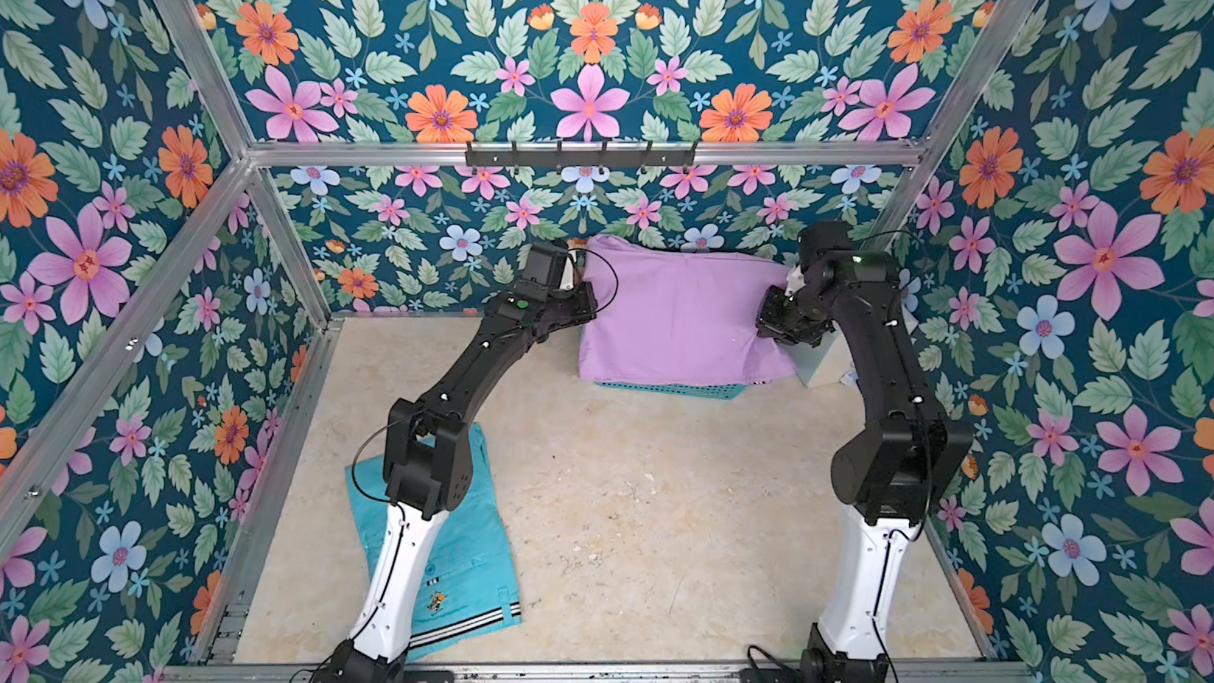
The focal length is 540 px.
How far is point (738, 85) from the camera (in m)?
0.88
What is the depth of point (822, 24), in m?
0.81
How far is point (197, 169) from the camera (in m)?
0.86
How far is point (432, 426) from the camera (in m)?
0.65
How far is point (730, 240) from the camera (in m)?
1.12
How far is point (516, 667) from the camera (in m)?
0.79
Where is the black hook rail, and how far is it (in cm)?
(515, 158), 94.3 cm
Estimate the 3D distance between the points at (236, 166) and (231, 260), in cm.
15.9
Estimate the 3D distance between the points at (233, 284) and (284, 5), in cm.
45.5
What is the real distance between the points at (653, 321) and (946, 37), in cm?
61.0
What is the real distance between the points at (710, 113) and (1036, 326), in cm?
57.7
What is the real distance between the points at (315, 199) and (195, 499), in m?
0.57
